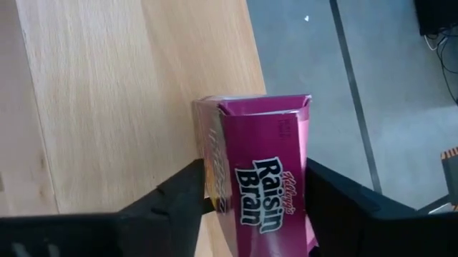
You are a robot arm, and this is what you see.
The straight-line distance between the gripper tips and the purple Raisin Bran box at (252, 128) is 0.03 m.
